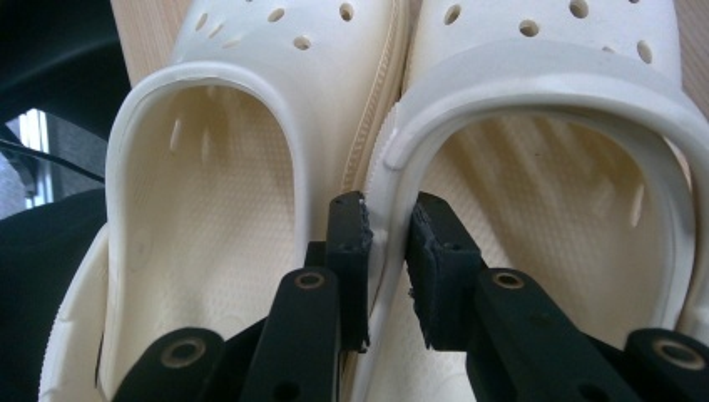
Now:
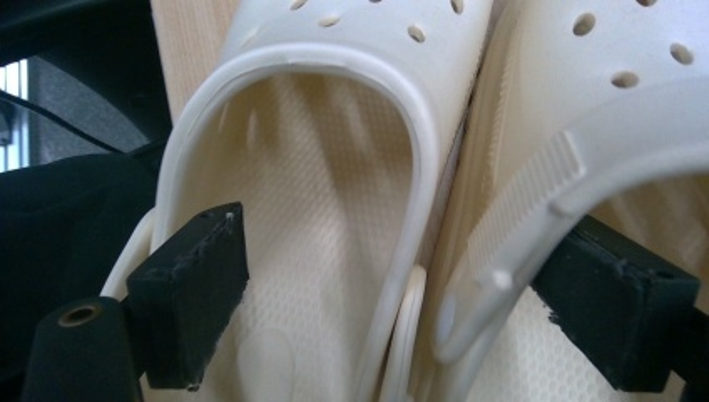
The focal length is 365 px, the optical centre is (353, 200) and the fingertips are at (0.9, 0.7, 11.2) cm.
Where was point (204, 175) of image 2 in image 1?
[155, 186]
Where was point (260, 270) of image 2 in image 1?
[217, 265]
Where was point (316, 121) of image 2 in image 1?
[259, 131]
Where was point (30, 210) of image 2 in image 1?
[37, 243]
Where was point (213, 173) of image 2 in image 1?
[167, 186]
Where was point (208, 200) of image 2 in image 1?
[164, 210]
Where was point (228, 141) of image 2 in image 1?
[182, 157]
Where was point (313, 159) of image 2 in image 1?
[259, 164]
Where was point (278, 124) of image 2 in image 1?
[228, 138]
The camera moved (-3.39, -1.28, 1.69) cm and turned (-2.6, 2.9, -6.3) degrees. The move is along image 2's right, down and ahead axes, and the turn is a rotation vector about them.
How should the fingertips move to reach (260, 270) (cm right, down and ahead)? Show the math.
Match in image 1: (217, 265)
Lens distortion: small
Without the rotation = (217, 265) rotated by (2.6, -2.9, 6.3) degrees = (191, 233)
Parallax in x = 191 - 260 = -69 px
Pixels from centre = 191 - 353 = -162 px
Depth = (focal length * move right - pixels from centre * move ahead) / parallax = (365 * (-3.39) - (-162) * 1.69) / (-69) = (-1237.35 - (-273.78)) / (-69) = -963.57 / (-69) = 14.0 cm
Right of the camera = (x - centre x) * depth / focal length = (260 - 353) * 14.0 / 365 = -3.6 cm
Down from the camera = (y - centre y) * depth / focal length = (270 - 200) * 14.0 / 365 = 2.7 cm
From the fingertips = (right, down, depth) - fingertips = (-3.6, 2.7, 14.0) - (0.9, 0.7, 11.2) = (-4.5, 2.0, 2.8) cm
Would closing now pinch that exact spot? no
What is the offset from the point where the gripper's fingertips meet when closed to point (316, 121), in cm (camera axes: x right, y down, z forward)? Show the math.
Match in image 1: (259, 131)
Lens distortion: small
Without the rotation = (259, 131) rotated by (2.6, -2.9, 6.3) degrees = (247, 101)
Parallax in x = 247 - 316 = -69 px
Pixels from centre = 247 - 353 = -106 px
Depth = (focal length * move right - pixels from centre * move ahead) / parallax = (365 * (-3.39) - (-106) * 1.69) / (-69) = (-1237.35 - (-179.14)) / (-69) = -1058.21 / (-69) = 15.3 cm
Right of the camera = (x - centre x) * depth / focal length = (316 - 353) * 15.3 / 365 = -1.6 cm
Down from the camera = (y - centre y) * depth / focal length = (121 - 200) * 15.3 / 365 = -3.3 cm
From the fingertips = (right, down, depth) - fingertips = (-1.6, -3.3, 15.3) - (0.9, 0.7, 11.2) = (-2.5, -4.0, 4.1) cm
Would closing now pinch that exact spot? no
